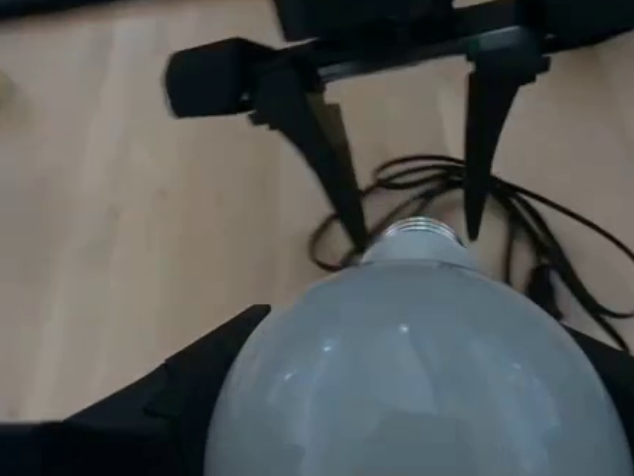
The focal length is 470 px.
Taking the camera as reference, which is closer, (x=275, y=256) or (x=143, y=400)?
(x=143, y=400)

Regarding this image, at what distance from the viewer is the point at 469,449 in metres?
0.060

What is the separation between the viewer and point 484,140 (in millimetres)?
187

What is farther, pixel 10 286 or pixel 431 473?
pixel 10 286

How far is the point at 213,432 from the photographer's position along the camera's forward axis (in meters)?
0.070

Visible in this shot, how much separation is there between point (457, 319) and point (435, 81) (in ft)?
1.132

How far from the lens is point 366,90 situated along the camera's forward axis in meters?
0.384

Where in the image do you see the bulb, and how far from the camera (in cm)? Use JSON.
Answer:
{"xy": [297, 385], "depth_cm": 6.8}

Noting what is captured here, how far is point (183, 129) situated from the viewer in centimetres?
40.2

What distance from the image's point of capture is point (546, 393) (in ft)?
0.208

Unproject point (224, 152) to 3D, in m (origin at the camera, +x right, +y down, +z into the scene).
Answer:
(-0.074, -0.069, 0.382)

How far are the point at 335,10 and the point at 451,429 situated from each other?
146 mm

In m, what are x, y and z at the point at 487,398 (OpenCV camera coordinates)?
(0.024, 0.022, 0.062)

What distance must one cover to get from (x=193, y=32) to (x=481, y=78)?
36.3cm

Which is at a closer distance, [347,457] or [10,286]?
[347,457]

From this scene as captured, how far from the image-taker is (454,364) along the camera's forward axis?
0.213 ft

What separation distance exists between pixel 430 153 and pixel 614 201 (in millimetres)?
129

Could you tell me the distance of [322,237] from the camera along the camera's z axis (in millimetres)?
331
